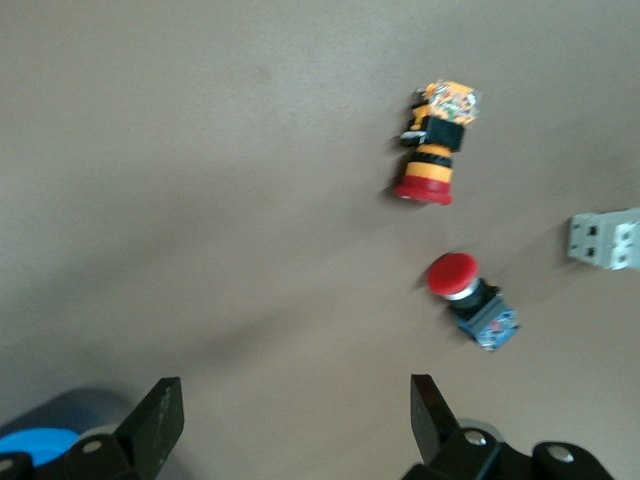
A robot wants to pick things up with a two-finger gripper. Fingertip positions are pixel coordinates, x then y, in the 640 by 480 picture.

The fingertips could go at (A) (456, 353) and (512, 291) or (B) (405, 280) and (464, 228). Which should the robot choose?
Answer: A

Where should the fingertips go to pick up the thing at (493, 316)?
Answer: [[440, 323], [494, 272]]

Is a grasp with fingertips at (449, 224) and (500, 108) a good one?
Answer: No

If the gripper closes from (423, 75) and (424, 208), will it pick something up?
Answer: Yes

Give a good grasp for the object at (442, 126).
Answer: [[387, 131], [460, 154]]

